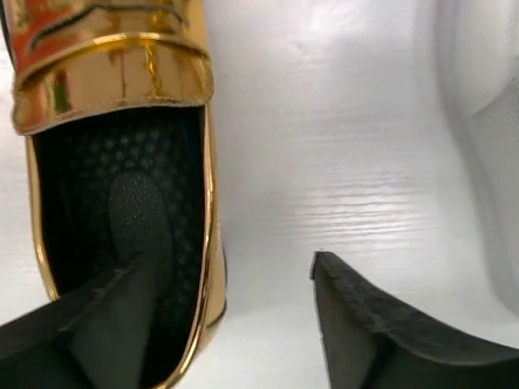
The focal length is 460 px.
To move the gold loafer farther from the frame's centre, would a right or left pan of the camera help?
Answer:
right
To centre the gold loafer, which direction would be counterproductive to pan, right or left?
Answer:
right
